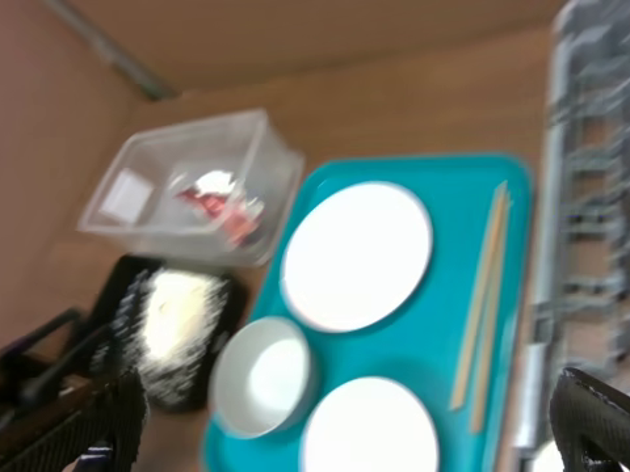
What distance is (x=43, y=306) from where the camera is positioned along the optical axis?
2.759ft

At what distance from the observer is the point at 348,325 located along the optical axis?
46.0 cm

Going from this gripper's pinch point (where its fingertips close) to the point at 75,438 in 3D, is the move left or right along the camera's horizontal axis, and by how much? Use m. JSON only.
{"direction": "left", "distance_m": 0.048}

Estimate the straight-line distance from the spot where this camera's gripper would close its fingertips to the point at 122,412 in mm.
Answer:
46

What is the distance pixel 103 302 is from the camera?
0.686 metres

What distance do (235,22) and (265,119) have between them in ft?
0.942

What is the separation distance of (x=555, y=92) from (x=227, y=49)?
634 millimetres

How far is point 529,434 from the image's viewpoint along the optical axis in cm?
25.5

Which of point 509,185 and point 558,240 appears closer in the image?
point 558,240

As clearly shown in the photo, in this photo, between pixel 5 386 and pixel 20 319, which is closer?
pixel 5 386

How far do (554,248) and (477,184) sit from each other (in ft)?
0.574

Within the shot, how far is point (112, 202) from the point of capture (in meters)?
0.725

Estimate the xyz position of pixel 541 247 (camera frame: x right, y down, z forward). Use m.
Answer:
(0.169, 0.008, 0.304)

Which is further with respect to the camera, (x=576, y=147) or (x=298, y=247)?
(x=298, y=247)

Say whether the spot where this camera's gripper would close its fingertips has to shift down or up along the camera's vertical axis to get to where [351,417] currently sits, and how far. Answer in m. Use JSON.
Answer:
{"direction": "down", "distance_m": 0.136}

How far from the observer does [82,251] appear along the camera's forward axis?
0.866 meters

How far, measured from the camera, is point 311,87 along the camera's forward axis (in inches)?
29.00

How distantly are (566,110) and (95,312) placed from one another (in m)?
0.682

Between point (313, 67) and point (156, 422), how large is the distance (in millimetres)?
614

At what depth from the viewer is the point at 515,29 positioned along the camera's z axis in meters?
0.554

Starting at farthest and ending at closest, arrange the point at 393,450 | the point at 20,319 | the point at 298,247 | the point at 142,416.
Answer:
the point at 20,319, the point at 298,247, the point at 393,450, the point at 142,416

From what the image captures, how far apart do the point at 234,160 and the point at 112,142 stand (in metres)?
0.498

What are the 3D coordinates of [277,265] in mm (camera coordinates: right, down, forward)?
(-47, 38, 561)

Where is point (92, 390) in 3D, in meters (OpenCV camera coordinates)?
(-0.041, 0.029, 0.082)

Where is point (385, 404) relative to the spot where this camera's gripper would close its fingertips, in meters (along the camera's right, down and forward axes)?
(0.058, 0.120, 0.291)

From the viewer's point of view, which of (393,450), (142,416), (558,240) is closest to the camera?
(142,416)

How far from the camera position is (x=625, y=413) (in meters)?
0.068
